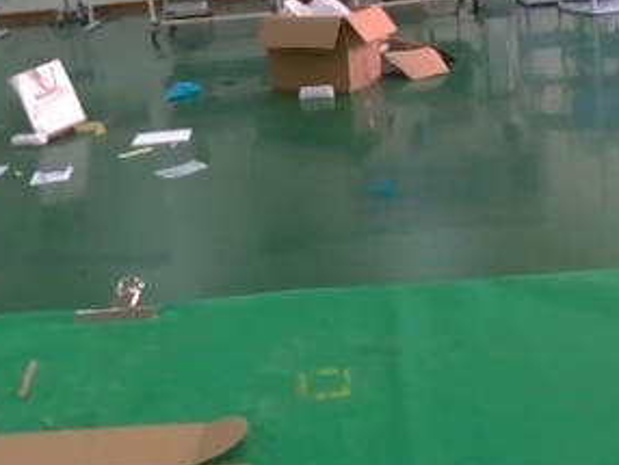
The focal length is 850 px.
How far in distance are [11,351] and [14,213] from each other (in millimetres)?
2801

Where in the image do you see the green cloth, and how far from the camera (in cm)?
(524, 427), 57.3 cm

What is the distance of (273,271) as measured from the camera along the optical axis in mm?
2743

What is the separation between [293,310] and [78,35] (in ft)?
20.148

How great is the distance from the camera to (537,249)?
107.26 inches

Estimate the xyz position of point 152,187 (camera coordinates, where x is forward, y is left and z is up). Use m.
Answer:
(3.529, 0.641, 0.192)

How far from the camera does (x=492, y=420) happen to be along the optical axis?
585 mm

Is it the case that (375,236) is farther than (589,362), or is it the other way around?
(375,236)

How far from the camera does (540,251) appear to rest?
8.878 feet

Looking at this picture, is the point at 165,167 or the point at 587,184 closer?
the point at 587,184

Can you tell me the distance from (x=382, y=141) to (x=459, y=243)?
3.604ft

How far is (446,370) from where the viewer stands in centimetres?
64.7

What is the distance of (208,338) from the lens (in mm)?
736

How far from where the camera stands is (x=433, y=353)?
672 millimetres

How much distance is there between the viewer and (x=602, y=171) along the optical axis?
3286 mm

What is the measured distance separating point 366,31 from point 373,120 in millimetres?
561

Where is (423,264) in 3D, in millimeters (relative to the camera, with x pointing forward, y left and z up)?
(2700, -362, -100)

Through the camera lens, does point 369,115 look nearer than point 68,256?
No
